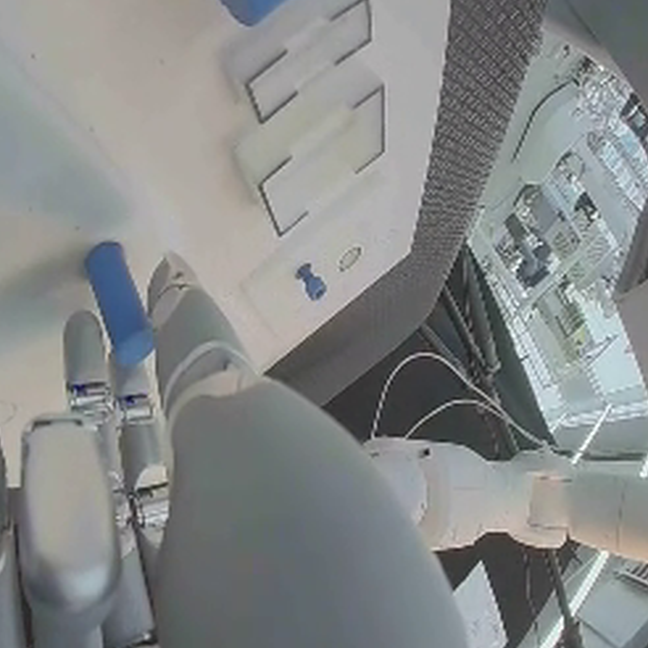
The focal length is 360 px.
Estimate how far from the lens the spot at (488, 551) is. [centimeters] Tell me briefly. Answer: From the lens, the spot at (488, 551) is about 107.9 centimeters away.
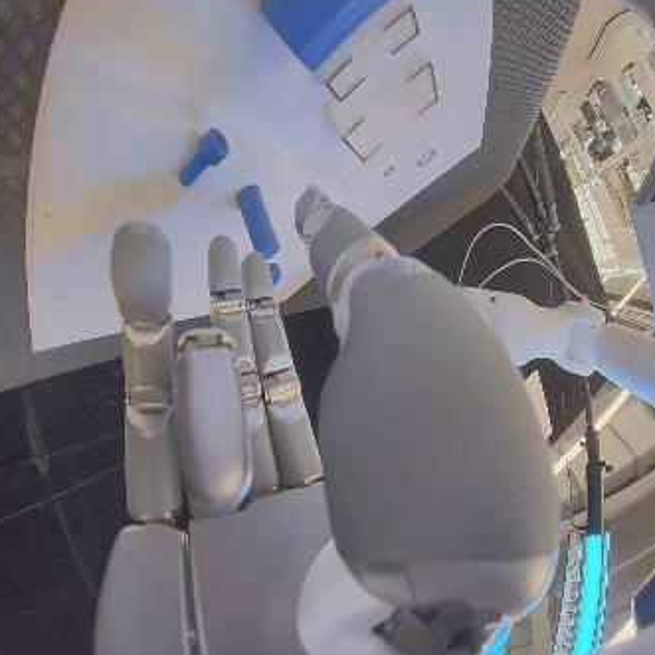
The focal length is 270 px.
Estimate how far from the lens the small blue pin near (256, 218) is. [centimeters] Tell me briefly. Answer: From the lens, the small blue pin near (256, 218) is about 16.2 centimeters away.
